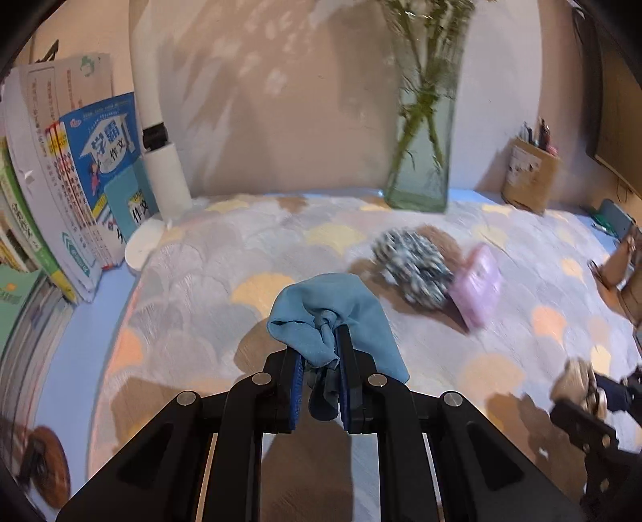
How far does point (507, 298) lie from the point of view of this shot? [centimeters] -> 17.7 cm
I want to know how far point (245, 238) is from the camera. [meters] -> 0.245 m
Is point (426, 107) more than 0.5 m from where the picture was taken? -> No
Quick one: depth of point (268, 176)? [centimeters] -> 33.7 cm
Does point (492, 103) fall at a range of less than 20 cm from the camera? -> No
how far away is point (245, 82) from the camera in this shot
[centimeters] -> 24.2 cm
